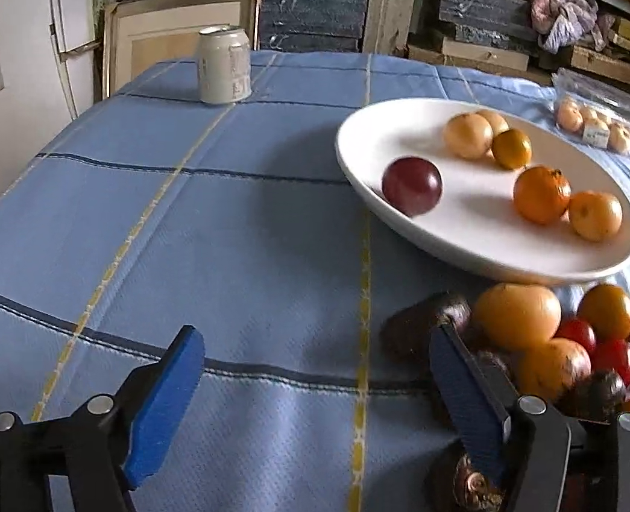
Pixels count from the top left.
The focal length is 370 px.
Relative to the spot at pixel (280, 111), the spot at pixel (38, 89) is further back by 560 mm.
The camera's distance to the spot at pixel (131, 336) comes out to 179 mm.
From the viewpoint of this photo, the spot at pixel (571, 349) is 136 mm away.
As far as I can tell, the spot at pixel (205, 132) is 345 mm from the camera.
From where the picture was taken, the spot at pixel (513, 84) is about 523 mm away.
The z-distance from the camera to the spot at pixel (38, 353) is 160 mm.
